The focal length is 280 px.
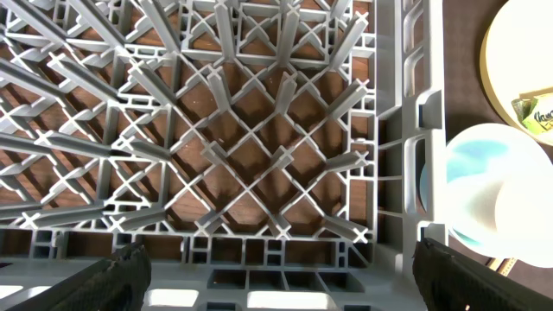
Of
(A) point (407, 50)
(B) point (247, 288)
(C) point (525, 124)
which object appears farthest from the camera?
(C) point (525, 124)

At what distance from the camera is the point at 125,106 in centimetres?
26.3

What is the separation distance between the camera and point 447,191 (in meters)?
0.193

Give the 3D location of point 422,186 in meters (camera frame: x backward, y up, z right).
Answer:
(-0.235, -0.025, 0.120)

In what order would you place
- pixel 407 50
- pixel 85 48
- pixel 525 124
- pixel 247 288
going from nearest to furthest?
pixel 247 288, pixel 407 50, pixel 85 48, pixel 525 124

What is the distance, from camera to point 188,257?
0.262 metres

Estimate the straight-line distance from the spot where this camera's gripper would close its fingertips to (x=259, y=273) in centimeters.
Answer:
18.1

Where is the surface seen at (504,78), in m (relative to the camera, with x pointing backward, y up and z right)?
(-0.302, 0.085, 0.245)

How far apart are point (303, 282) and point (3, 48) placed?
0.359 m

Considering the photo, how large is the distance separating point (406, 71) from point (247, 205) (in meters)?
0.189

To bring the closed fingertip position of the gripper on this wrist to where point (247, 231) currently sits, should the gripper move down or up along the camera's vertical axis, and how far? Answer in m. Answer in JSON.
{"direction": "down", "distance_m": 0.038}

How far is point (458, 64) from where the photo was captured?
311 millimetres

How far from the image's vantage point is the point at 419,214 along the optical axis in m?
0.214

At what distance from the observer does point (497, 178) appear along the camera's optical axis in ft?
0.717

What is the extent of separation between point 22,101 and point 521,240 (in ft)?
1.458

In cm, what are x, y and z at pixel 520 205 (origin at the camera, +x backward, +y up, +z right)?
(-20.5, -3.6, 17.8)

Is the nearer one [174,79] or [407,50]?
[407,50]

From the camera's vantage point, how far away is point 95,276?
0.069 metres

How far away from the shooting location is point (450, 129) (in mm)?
302

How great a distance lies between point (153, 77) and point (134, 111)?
7.8 cm

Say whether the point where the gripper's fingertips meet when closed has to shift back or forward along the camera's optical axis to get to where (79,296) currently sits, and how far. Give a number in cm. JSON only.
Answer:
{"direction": "back", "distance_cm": 3.2}

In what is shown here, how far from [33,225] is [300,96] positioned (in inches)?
9.25

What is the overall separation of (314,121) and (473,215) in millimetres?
161

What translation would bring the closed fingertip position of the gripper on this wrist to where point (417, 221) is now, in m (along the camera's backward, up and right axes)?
(-0.118, -0.016, 0.107)

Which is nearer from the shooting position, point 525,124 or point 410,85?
point 410,85

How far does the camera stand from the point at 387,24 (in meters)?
0.269
